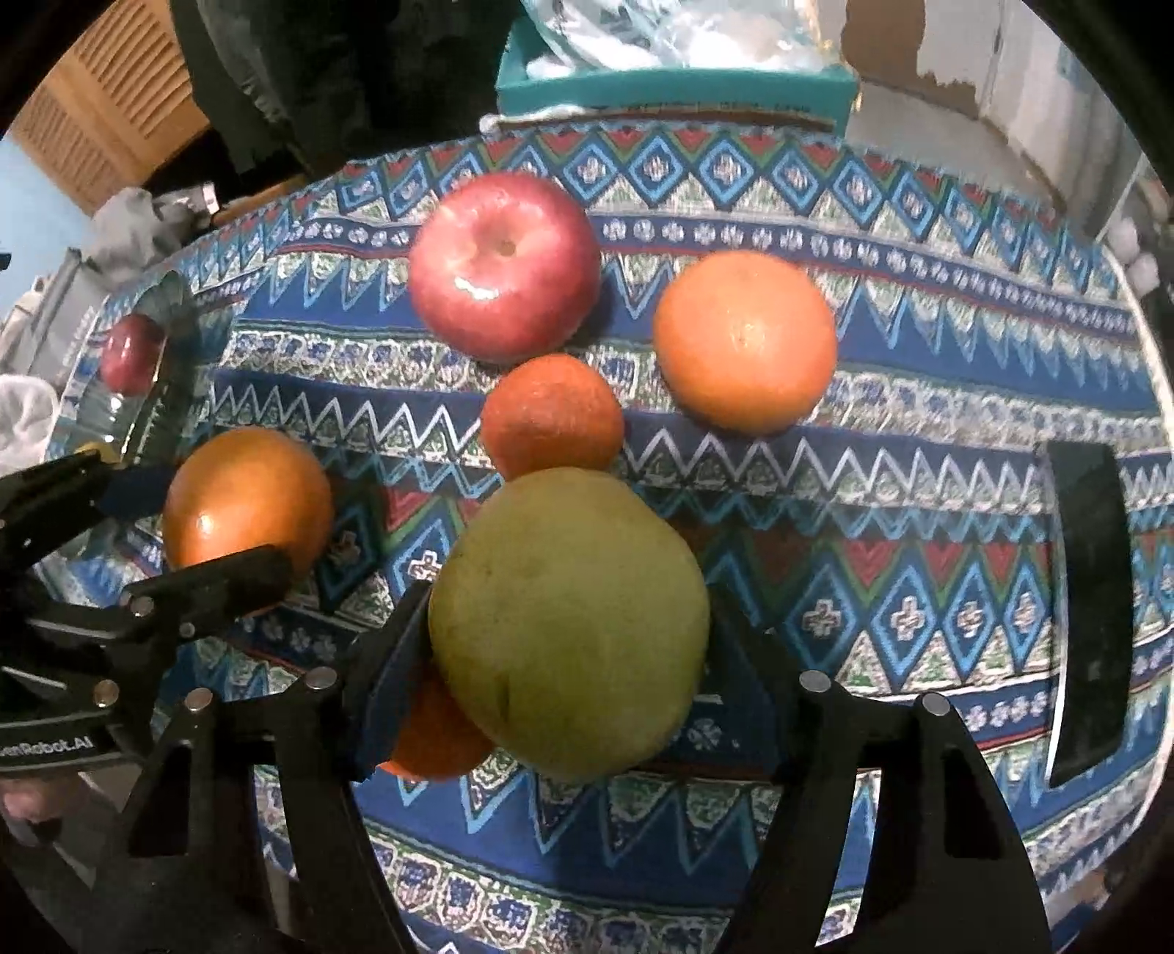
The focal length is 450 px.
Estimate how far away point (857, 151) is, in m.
0.163
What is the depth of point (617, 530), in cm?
9.3
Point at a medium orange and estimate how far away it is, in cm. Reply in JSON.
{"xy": [745, 340], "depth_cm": 11.9}
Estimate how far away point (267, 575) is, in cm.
10.0
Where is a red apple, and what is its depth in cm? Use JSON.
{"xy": [505, 267], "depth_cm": 13.2}
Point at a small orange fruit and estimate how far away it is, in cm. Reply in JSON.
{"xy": [439, 738], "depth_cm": 10.1}
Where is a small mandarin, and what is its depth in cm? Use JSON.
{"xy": [551, 416], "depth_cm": 13.1}
